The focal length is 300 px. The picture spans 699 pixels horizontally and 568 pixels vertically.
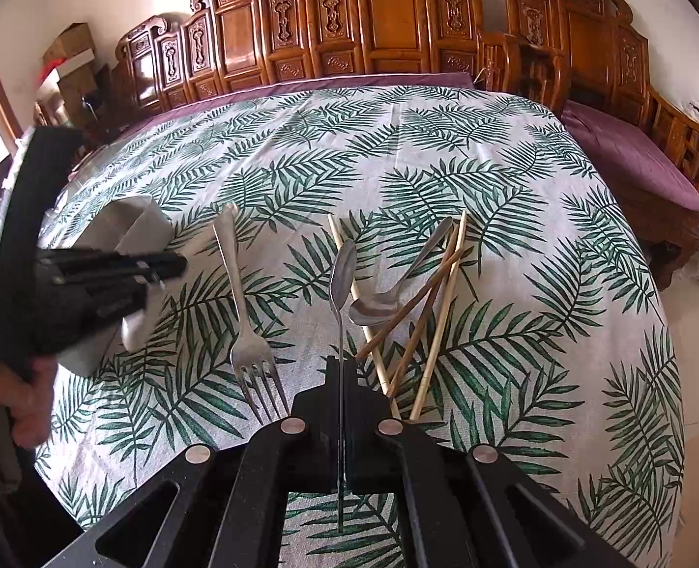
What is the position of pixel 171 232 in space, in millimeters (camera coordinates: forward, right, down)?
(303, -204, -61)

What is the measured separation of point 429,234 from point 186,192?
328mm

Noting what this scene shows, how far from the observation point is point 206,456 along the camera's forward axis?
6.3cm

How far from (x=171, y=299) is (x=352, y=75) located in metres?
1.20

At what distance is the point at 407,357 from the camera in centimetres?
18.8

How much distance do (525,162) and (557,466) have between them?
0.34 m

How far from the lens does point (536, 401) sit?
158mm

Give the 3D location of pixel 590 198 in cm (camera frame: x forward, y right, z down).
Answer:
(26.9, 29.2, -10.5)

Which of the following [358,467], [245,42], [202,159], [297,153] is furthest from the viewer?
[245,42]

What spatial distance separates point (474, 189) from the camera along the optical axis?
0.29 m

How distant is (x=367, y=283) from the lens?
23.1cm

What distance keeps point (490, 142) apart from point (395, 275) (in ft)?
0.91

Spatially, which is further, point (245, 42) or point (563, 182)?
point (245, 42)

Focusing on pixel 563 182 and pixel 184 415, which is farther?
pixel 563 182

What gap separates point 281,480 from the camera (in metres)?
0.06

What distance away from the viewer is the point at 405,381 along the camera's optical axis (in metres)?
0.18

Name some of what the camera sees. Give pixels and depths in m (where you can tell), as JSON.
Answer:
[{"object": "steel spoon", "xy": [342, 274]}, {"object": "fork", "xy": [249, 333], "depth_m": 0.194}]

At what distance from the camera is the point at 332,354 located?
0.20 m
